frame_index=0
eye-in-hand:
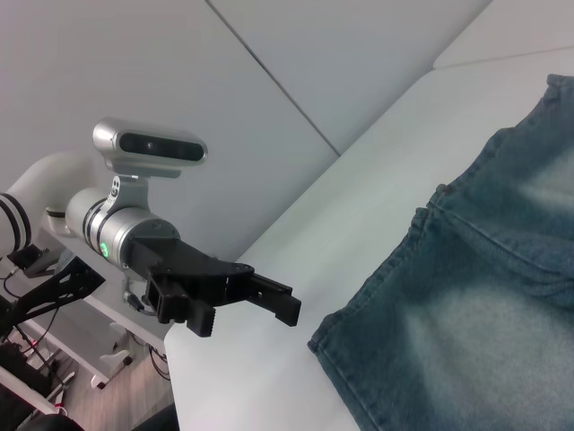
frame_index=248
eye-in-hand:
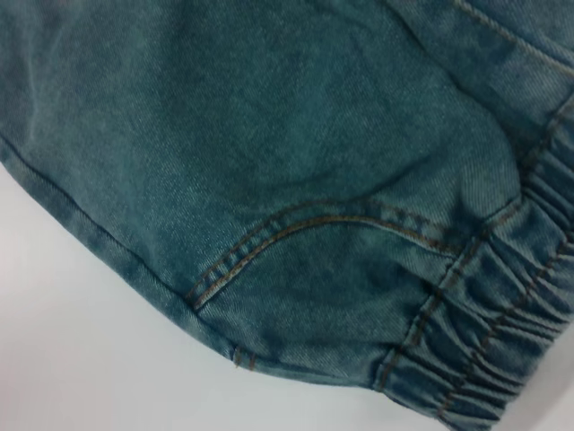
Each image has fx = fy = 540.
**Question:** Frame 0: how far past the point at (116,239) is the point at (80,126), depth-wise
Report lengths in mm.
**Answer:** 297

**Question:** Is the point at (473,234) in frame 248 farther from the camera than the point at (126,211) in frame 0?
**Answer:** no

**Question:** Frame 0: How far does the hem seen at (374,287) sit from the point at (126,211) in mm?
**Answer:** 241

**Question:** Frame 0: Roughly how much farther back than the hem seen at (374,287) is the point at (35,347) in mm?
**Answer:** 3207

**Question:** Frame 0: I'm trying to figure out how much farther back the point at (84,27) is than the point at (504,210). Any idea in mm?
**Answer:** 279

